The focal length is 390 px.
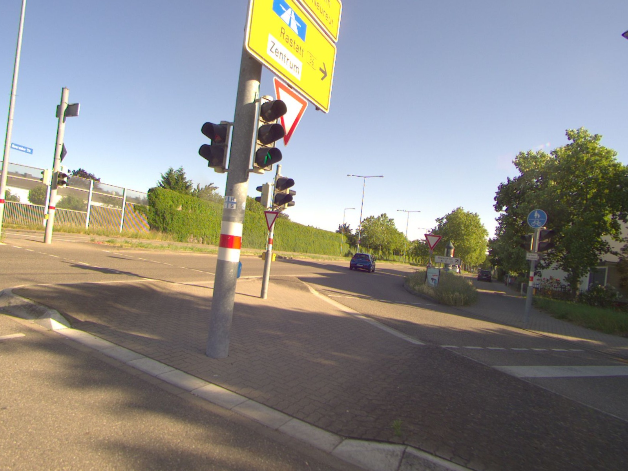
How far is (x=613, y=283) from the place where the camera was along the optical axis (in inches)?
1126

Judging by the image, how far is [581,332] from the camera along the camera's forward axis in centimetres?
1215

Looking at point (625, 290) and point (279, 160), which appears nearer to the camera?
point (279, 160)

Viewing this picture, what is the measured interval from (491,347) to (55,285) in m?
8.70

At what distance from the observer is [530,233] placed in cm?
2576

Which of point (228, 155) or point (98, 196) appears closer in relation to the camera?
point (228, 155)

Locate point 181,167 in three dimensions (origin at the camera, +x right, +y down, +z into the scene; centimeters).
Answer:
(-2063, -1018, 5961)

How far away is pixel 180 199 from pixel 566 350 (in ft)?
147

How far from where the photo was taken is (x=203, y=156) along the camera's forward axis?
16.0 ft

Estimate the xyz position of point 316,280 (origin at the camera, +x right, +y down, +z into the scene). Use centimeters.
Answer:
(7, 196, 1759)

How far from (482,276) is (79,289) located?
58565mm

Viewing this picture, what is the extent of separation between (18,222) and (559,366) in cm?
3803

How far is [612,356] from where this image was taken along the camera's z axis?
30.7 ft

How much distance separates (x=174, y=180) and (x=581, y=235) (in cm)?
5147

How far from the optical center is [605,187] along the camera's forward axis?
955 inches

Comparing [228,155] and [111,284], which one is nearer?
[228,155]

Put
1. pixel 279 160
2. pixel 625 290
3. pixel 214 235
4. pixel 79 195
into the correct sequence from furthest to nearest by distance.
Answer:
pixel 214 235 → pixel 79 195 → pixel 625 290 → pixel 279 160

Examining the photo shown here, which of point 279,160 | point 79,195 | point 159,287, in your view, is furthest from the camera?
point 79,195

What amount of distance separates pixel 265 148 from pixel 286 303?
18.9 ft

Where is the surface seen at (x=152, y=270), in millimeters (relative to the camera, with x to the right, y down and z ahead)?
(-5298, 1092, 12426)

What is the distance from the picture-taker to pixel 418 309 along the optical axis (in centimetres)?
1268

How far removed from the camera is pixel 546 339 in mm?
10510

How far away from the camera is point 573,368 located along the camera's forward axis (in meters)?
7.35
